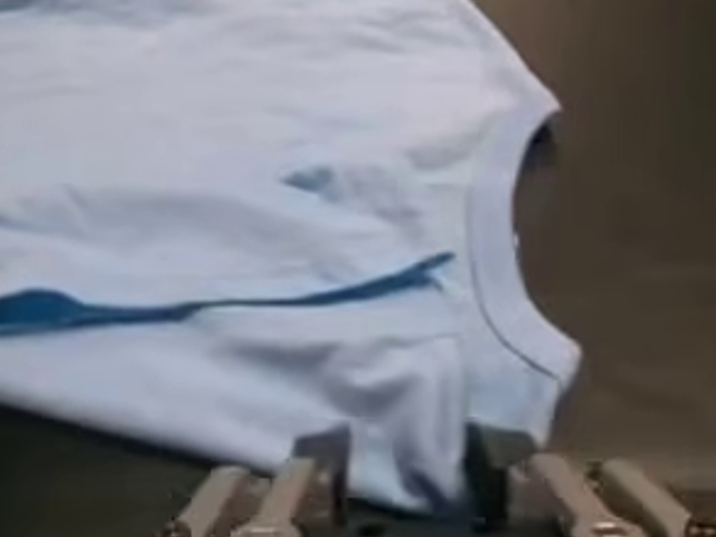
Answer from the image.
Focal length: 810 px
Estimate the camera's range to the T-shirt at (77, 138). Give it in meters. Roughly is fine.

0.36 meters

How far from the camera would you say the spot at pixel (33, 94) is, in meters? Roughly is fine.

0.39 meters

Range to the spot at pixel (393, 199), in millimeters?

311 millimeters

